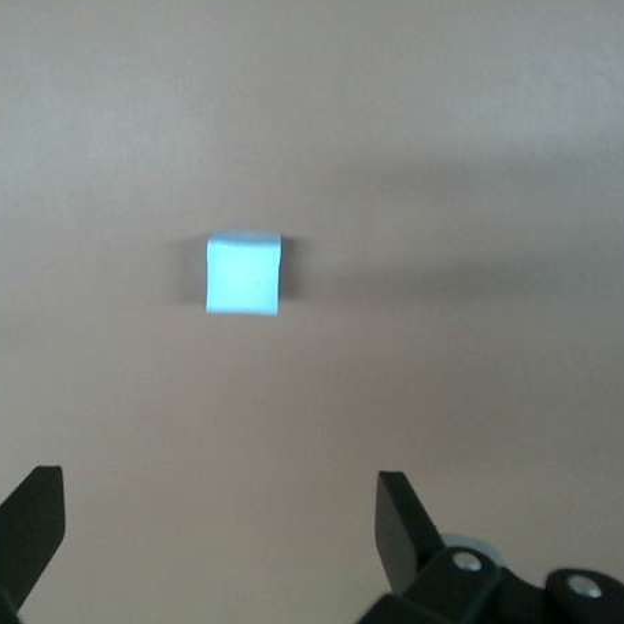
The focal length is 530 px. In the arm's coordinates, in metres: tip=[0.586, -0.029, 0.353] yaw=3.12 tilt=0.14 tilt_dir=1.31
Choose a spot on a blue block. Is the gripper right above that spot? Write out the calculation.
Blue block: pixel (242, 259)
Going straight down, the gripper lands at: (253, 296)
Offset right in the image: about -0.009 m
Offset up in the image: about 0.032 m
Image right, in the arm's axes = (cos(yaw), sin(yaw)) = (cos(3.12), sin(3.12)) = (-1.000, 0.022)
Image up, in the arm's axes = (-sin(yaw), cos(yaw)) = (-0.022, -1.000)
Move = offset right * image right + offset up * image up = -0.009 * (-1.000, 0.022) + 0.032 * (-0.022, -1.000) = (0.008, -0.032) m
Target = tip + move = (0.586, -0.029) + (0.008, -0.032) = (0.594, -0.061) m
Length of the move = sqrt(0.008^2 + (-0.032)^2) = 0.033 m
Lined up (within 0.02 m)? 0.033 >= 0.02, so no
